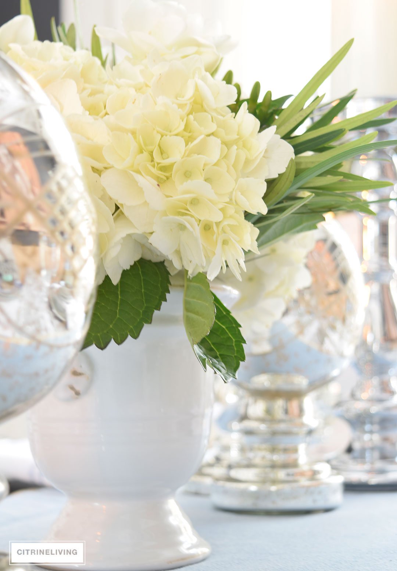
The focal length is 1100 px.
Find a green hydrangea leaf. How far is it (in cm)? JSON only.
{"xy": [222, 344], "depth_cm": 65.2}
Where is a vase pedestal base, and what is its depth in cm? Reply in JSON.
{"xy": [279, 490], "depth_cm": 84.1}
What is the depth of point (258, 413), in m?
0.910
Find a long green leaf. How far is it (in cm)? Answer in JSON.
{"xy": [312, 86], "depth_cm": 70.7}
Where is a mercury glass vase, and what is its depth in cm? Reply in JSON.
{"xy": [290, 390], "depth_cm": 90.2}
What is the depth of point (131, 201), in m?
0.640
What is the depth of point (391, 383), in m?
0.986
